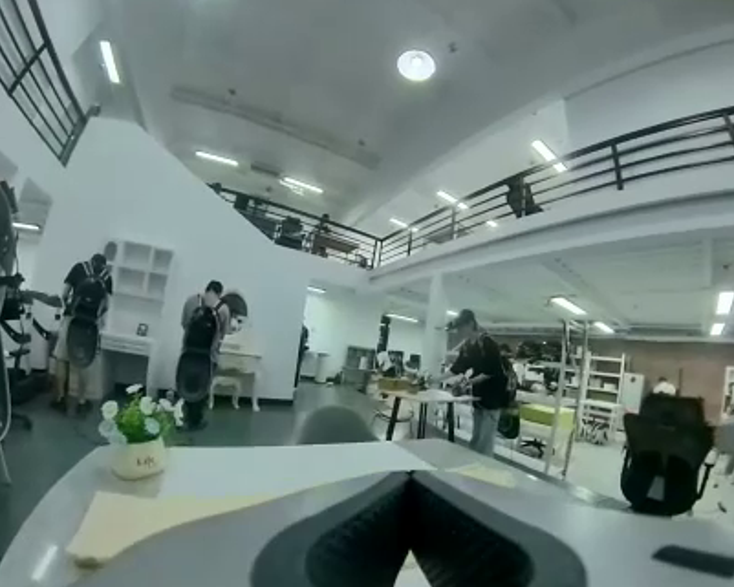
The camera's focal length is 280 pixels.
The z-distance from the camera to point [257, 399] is 3463 mm.
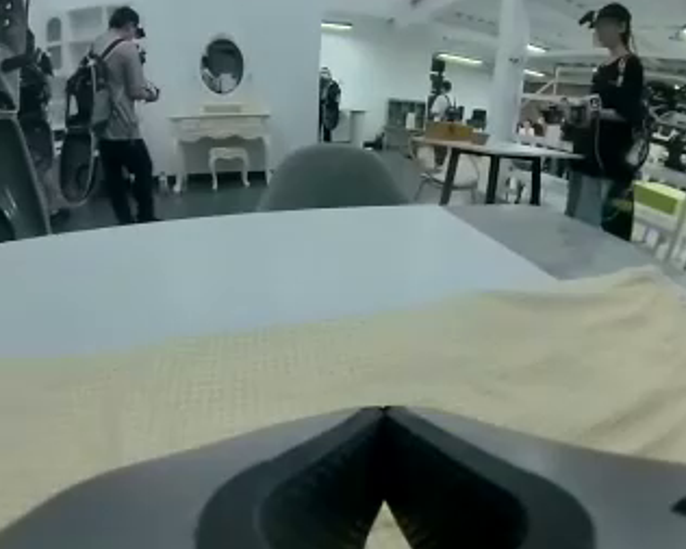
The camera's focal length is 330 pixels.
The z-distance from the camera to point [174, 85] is 2819 mm.
